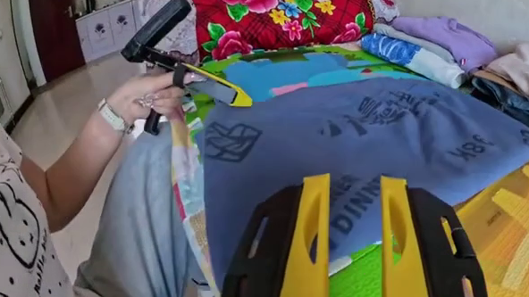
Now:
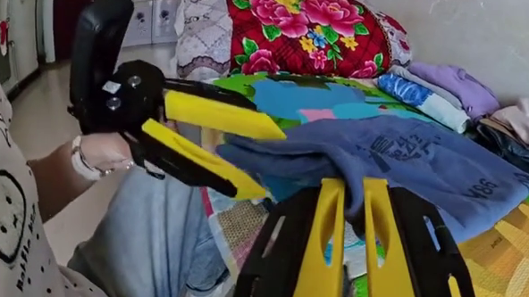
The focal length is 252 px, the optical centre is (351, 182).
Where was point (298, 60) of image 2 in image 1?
[271, 35]
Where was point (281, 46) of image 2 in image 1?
[250, 24]
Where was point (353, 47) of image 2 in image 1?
[330, 11]
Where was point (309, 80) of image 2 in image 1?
[286, 54]
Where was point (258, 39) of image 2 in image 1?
[224, 21]
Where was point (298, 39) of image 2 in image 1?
[267, 13]
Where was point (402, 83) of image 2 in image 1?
[387, 42]
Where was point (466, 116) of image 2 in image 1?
[460, 70]
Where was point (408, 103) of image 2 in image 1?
[396, 63]
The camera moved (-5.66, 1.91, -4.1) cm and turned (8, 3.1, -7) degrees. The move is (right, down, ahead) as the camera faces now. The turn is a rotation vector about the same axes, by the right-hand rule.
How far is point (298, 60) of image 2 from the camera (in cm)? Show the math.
Match in image 1: (271, 35)
Lens distortion: too large to triangulate
Depth by eye: about 74.9 cm
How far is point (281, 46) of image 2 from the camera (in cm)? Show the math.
Match in image 1: (250, 24)
Lens distortion: too large to triangulate
Depth by eye: about 70.4 cm
